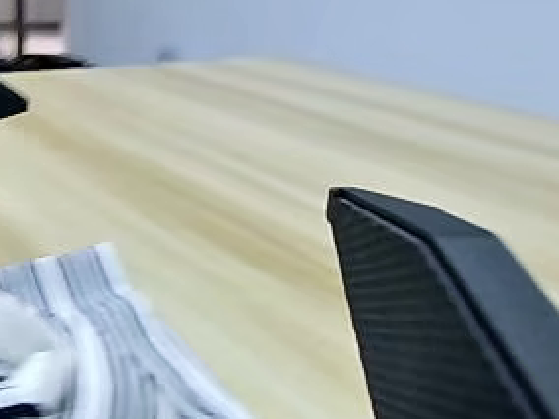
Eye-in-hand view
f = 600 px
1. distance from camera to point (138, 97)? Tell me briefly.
Looks like 68.5 cm.
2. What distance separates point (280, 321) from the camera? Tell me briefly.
About 32.3 cm from the camera.
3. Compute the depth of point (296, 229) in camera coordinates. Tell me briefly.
42.4 cm.
